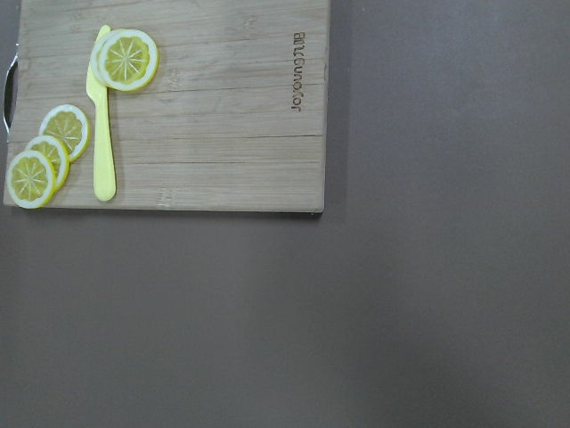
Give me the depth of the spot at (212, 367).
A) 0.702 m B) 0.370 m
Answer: B
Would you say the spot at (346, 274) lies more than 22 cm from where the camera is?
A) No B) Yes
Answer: B
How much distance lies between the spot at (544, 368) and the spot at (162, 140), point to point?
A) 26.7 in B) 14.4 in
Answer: B
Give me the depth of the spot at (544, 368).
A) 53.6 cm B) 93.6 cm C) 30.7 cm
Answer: C
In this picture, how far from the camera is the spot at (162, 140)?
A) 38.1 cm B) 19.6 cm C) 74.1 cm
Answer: A
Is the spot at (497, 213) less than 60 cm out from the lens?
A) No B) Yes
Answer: B
